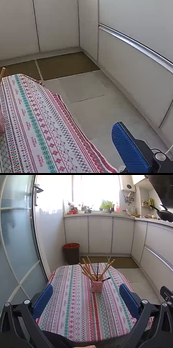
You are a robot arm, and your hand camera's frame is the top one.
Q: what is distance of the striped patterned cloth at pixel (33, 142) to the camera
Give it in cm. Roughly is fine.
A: 43 centimetres
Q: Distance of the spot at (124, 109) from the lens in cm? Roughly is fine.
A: 95 centimetres
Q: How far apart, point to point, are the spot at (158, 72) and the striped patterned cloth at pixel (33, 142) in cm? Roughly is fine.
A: 59 centimetres
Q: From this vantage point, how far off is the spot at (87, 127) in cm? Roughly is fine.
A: 82 centimetres
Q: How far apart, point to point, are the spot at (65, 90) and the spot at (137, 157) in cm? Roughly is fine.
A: 101 centimetres
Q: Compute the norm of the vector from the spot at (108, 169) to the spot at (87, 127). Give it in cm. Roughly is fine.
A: 44 centimetres
